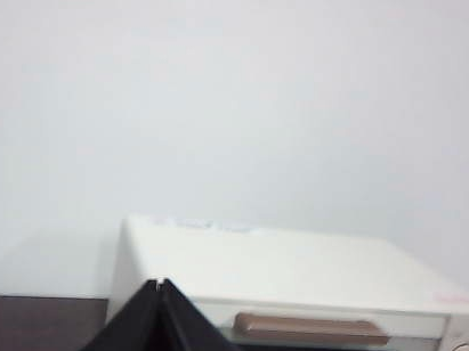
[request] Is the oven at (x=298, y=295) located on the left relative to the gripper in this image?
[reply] no
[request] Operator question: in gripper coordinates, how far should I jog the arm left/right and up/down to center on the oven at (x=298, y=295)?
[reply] right: 13.1 cm, down: 19.1 cm
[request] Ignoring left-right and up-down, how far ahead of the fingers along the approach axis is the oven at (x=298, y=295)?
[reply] 31.7 cm
